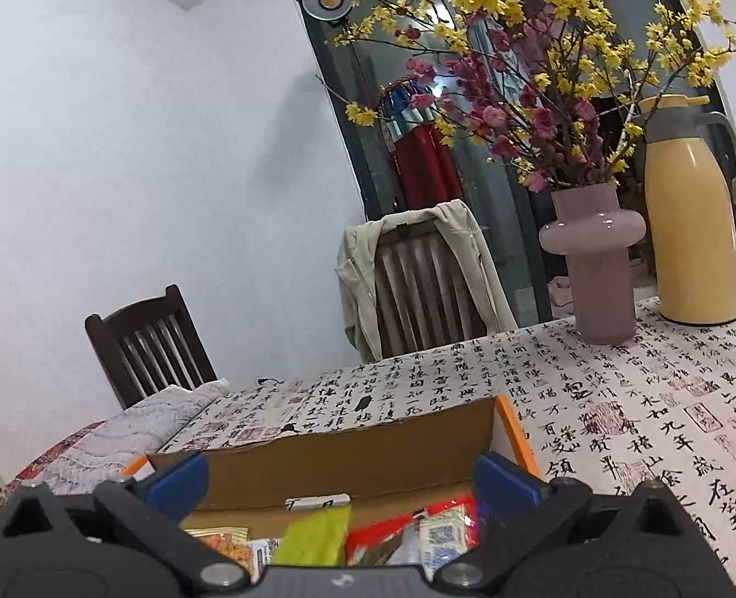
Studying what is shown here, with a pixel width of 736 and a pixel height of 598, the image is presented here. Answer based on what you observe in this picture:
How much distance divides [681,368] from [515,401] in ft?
0.655

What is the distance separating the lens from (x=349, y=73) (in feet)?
6.207

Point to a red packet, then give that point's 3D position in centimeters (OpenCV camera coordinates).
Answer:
(398, 536), at (1.9, 13.5, 20.7)

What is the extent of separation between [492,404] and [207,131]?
1925mm

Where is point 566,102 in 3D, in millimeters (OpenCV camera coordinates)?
(244, -250, 421)

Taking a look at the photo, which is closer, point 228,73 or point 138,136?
point 138,136

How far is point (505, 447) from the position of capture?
0.234m

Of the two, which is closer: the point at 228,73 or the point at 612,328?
the point at 612,328

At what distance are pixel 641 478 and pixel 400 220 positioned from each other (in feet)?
3.913

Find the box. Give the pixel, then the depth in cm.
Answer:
[343, 456], 29.8 cm

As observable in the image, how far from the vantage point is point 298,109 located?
1.849 metres

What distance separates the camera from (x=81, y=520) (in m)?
0.062

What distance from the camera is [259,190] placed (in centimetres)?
183.7

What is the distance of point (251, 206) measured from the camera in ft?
6.014

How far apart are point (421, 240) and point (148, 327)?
35.36 inches

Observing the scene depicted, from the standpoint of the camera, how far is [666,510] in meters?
0.060

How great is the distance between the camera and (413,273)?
136.4 centimetres

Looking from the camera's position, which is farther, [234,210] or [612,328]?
[234,210]

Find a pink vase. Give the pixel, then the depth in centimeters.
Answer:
(593, 258), 45.3 centimeters

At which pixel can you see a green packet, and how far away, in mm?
(316,536), 226 mm

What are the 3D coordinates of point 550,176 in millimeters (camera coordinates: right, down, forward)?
(232, -163, 471)

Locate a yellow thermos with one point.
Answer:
(692, 220)
